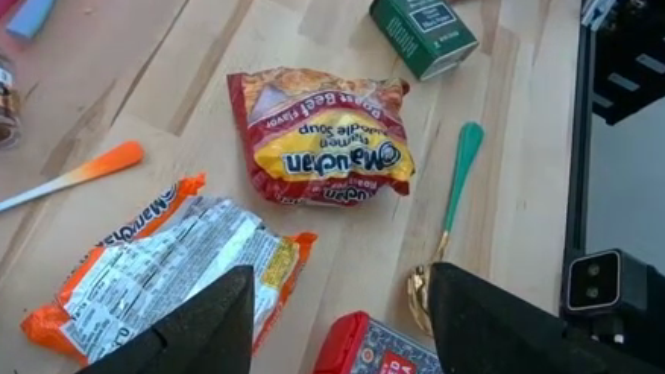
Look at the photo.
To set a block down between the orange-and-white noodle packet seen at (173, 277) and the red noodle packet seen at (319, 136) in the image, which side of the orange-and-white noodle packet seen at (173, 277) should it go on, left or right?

Right

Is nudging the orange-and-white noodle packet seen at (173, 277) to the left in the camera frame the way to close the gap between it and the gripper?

No

